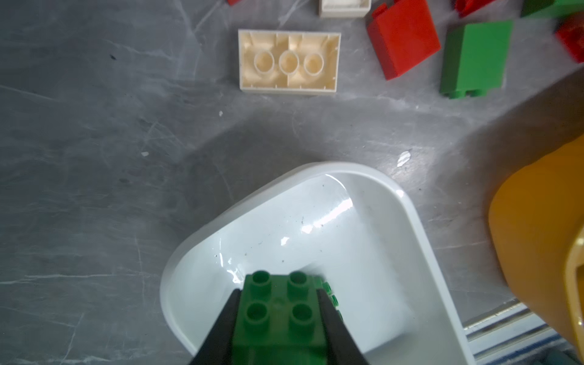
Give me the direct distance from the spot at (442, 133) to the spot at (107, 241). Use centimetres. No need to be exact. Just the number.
30

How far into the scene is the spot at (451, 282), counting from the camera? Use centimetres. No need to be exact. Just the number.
20

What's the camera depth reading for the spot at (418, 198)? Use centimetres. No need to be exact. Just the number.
18

